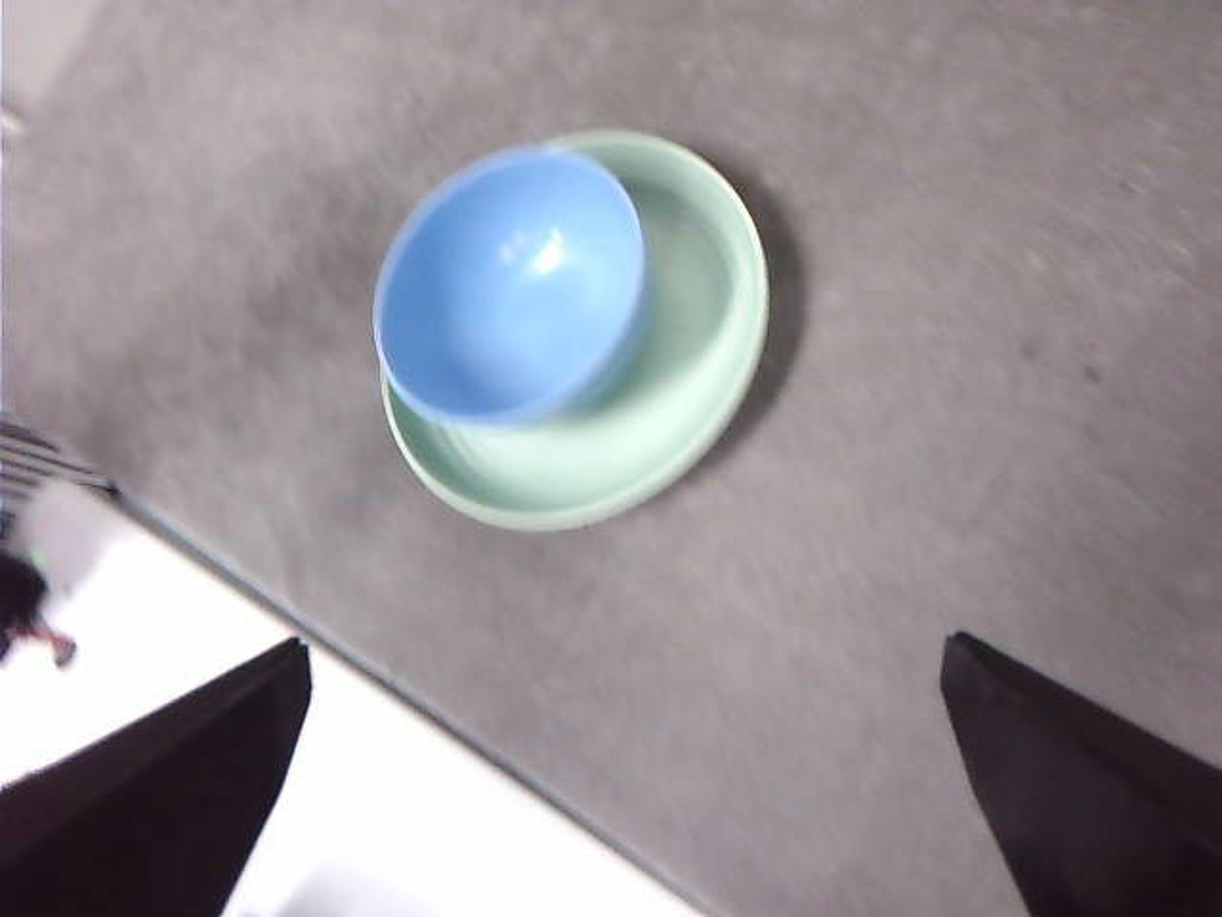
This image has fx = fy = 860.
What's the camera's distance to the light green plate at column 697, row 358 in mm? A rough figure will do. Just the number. 394
